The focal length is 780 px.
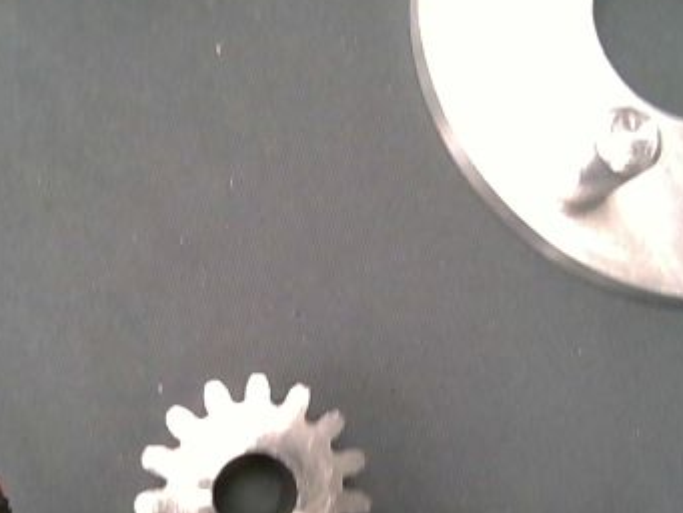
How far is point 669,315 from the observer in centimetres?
18.3

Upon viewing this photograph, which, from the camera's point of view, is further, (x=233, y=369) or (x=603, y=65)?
(x=603, y=65)

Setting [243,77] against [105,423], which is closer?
[105,423]

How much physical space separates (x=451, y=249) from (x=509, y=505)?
0.057 meters

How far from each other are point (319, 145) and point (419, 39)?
34 mm

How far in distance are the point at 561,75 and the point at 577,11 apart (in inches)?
0.70

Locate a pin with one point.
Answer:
(619,155)

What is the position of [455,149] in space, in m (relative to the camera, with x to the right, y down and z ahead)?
(0.025, -0.024, 0.179)

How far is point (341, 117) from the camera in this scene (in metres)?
0.179

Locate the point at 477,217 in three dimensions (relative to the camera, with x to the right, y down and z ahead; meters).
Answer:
(0.031, -0.009, 0.180)

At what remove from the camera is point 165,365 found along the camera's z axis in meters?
0.158

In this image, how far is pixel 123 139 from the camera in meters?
0.168

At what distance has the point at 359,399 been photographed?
16.4 cm

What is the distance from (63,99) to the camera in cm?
16.8

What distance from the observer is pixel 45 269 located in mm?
158

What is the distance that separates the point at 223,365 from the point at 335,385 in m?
0.024

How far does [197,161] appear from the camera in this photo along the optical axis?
0.559 feet
